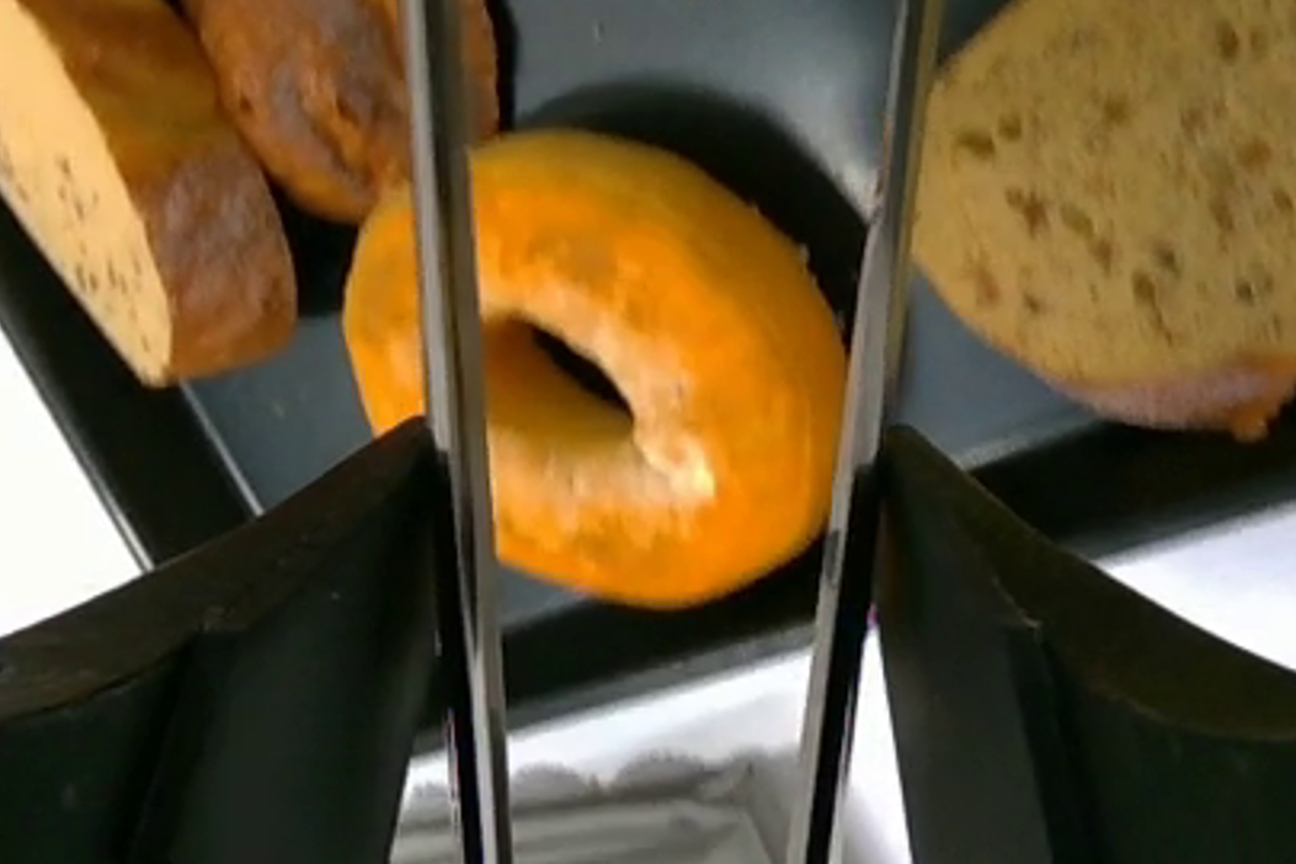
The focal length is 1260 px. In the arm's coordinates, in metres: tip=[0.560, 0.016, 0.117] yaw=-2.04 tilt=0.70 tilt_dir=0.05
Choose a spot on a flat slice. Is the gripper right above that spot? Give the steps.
Flat slice: pixel (1288, 107)
Going straight down, the gripper lands at: (860, 280)
Gap right in the picture ≈ 0.066 m
Gap up in the picture ≈ 0.036 m
Picture right, in the arm's axes = (cos(yaw), sin(yaw)) = (cos(-2.04), sin(-2.04)) = (-0.452, -0.892)
Picture up, in the arm's axes = (-sin(yaw), cos(yaw)) = (0.892, -0.452)
Move = gap right × picture right + gap up × picture up = 0.066 × (-0.452, -0.892) + 0.036 × (0.892, -0.452) = (0.002, -0.075) m
Target = tip + move = (0.560, 0.016) + (0.002, -0.075) = (0.562, -0.059) m
Distance to move = √(0.002² + (-0.075)²) = 0.075 m
Lined up (within 0.02 m)? 0.075 ≥ 0.02, so no
